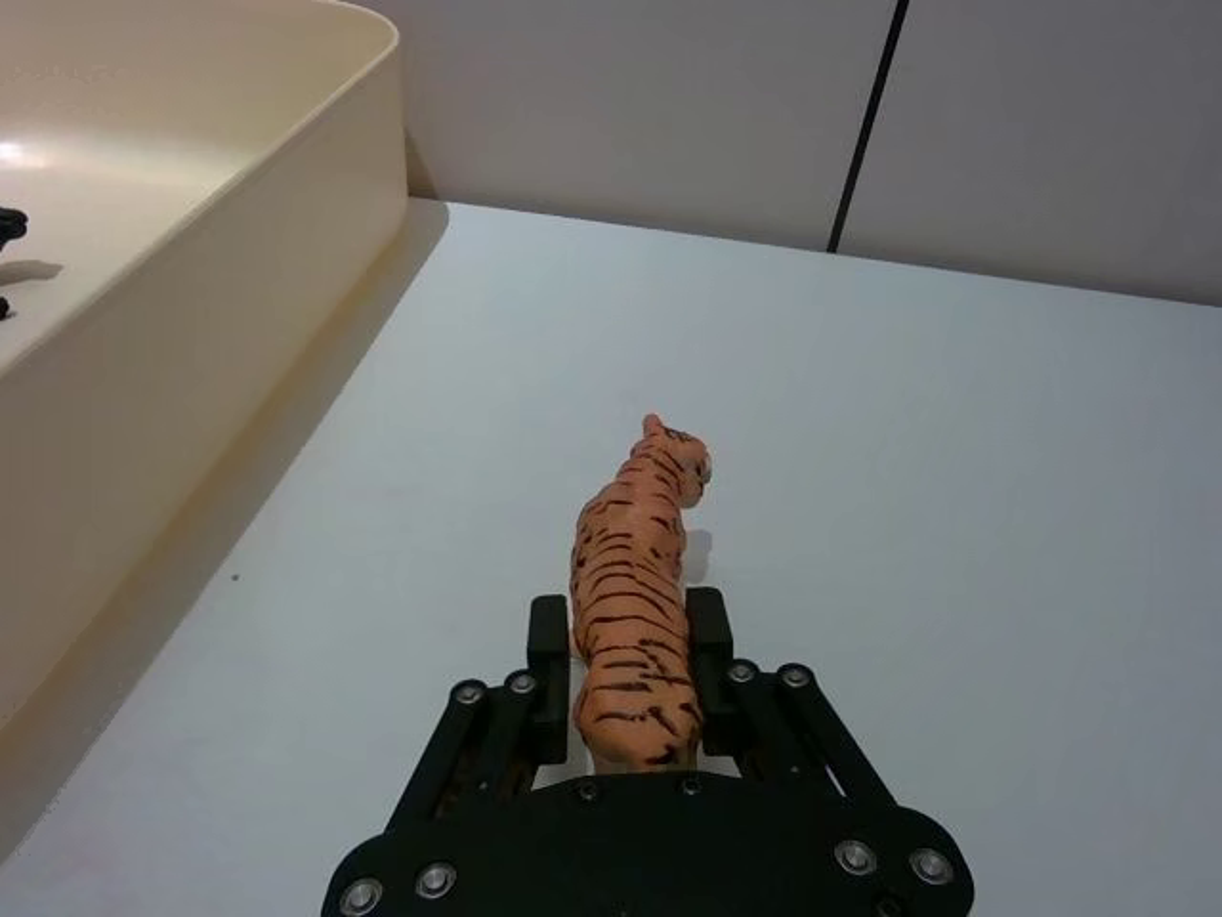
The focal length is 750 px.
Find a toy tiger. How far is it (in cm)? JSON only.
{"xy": [640, 591], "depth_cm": 15.8}
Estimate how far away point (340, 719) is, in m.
0.186
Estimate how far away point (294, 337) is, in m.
0.255
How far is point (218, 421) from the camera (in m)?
0.221
